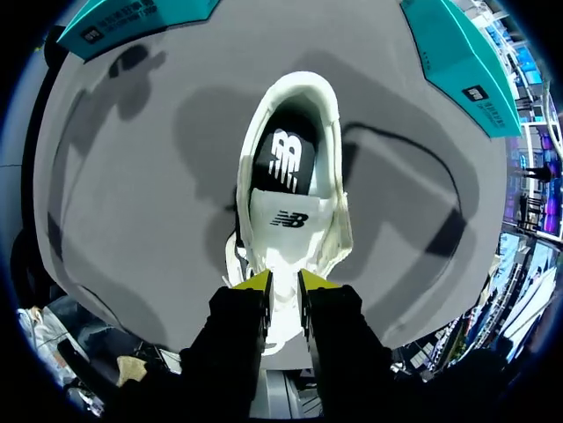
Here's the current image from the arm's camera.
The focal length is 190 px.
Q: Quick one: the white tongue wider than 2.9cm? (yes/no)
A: yes
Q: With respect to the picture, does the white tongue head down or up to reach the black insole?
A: up
